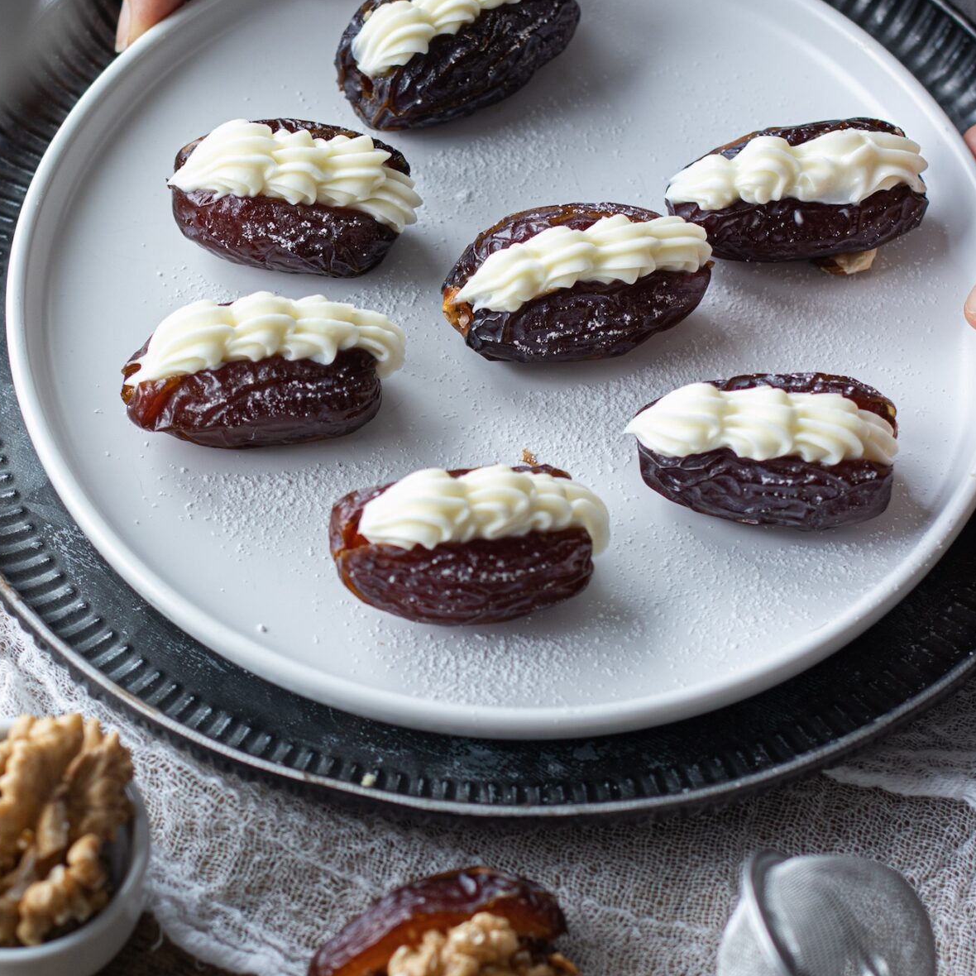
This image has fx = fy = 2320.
1. The small white ramekin: less than 500 mm from camera? Answer yes or no.
Yes
2. Estimate, in the real 3D scene, the distance from the white ceramic plate at (465, 405) to the small white ramekin at (26, 958).
Around 160 mm
3. Which sits in front relative to the camera, the mesh sieve or the white ceramic plate at (465, 405)?
The mesh sieve
4. What is the true 3D distance from the date filled with cream at (261, 371) to the mesh sieve at (829, 962)?
Around 164 mm
5. farther from camera: the date filled with cream at (261, 371) than the spot at pixel (22, 819)? Answer yes or no.
Yes
6. Checking: how far is the spot at pixel (485, 45) from the spot at pixel (62, 777)?
Around 207 mm
